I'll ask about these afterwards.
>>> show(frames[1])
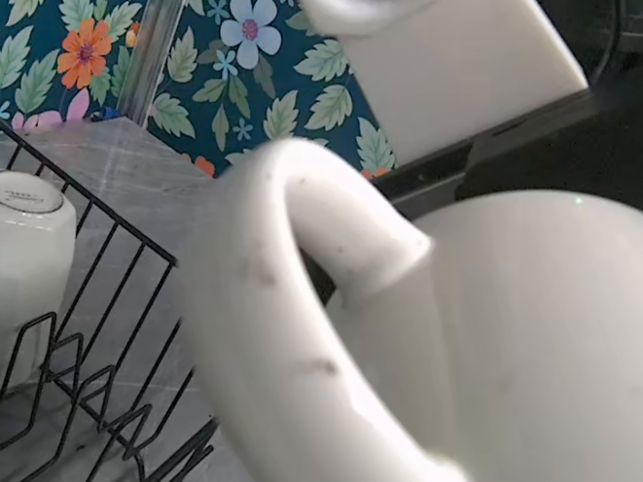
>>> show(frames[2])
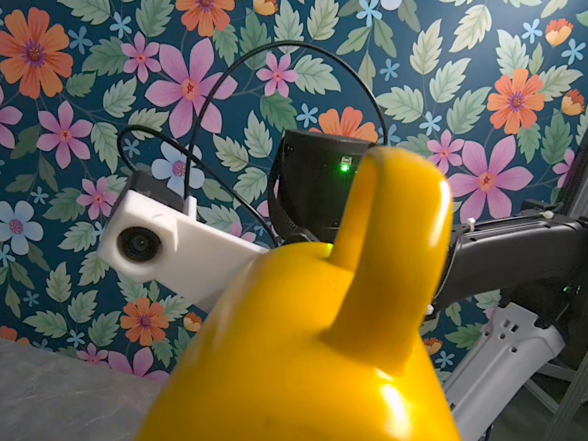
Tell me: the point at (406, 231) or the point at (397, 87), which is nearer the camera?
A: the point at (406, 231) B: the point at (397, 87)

A

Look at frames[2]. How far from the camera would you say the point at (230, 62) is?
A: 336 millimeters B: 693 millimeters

B

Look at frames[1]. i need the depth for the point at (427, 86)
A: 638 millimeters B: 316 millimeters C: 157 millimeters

C

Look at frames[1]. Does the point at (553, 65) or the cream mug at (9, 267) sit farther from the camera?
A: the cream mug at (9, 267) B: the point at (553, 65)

A

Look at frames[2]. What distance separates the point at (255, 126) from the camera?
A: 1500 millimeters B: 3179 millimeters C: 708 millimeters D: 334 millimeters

C

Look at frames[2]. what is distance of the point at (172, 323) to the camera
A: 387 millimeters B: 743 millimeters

B

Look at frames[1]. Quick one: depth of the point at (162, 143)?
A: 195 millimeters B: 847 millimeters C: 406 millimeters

B

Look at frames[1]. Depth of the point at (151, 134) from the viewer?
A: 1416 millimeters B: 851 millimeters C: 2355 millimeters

B

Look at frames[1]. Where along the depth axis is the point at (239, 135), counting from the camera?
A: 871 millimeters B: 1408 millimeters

A

